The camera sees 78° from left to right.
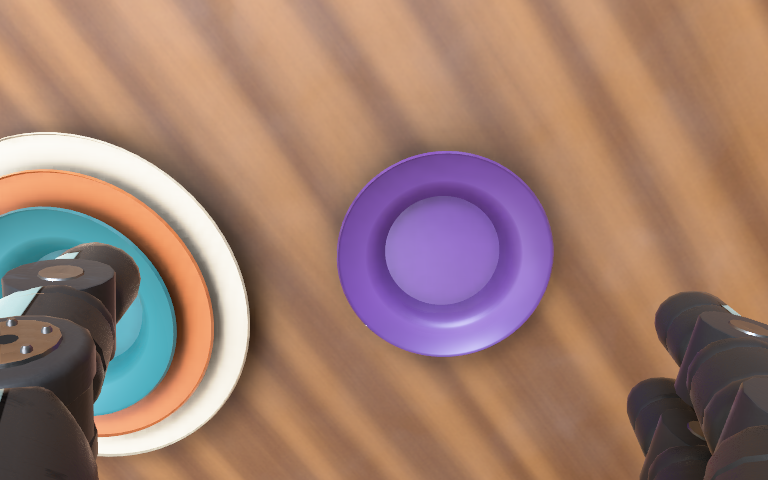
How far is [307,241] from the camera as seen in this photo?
0.241 m

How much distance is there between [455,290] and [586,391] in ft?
0.307

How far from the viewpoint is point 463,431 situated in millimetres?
266

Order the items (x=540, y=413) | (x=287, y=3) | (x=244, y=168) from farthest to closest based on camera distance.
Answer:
(x=540, y=413) → (x=244, y=168) → (x=287, y=3)

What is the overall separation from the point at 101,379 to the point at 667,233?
239mm

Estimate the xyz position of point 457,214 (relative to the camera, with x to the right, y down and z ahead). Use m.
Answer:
(0.035, -0.012, 0.229)

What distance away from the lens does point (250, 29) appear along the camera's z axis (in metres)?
0.216

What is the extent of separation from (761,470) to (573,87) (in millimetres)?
184

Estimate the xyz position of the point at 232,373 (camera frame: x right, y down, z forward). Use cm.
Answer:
(-7.7, 6.8, 24.3)

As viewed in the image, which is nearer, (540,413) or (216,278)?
(216,278)

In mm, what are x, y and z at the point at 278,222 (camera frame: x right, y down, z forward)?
(-53, -9, 239)

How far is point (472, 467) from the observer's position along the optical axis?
272 mm

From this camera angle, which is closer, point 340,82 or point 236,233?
point 340,82

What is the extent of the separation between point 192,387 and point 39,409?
179 mm

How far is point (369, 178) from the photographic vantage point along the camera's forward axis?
0.231 m

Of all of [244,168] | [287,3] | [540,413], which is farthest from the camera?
[540,413]

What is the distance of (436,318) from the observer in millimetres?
236

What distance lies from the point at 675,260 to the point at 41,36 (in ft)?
1.048

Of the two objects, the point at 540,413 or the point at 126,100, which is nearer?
the point at 126,100

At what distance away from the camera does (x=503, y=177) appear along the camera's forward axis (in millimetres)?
211

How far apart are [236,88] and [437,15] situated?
97 mm

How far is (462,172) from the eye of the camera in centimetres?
21.2

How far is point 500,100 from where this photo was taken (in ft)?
0.718
